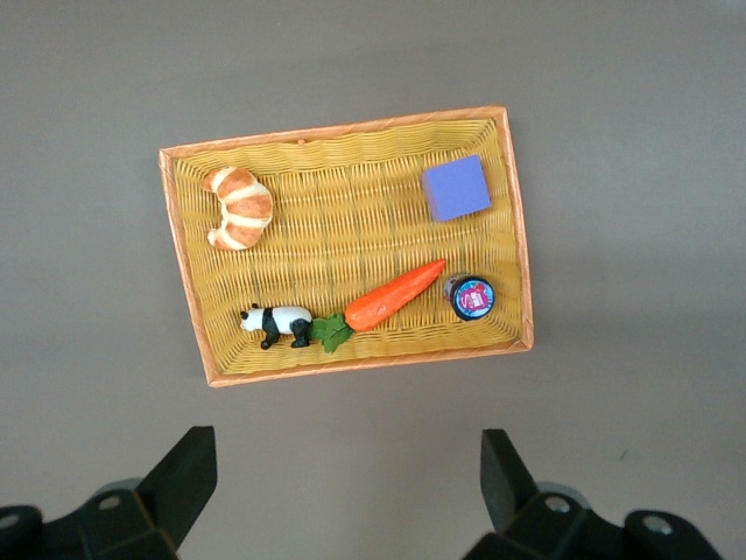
[request] How long is the basket physically? In millimeters, please. No need to be exact. Digits only.
[reply] 399
[request] What does the basket measure across? In millimeters, please. No need to be exact. Digits only.
[reply] 280
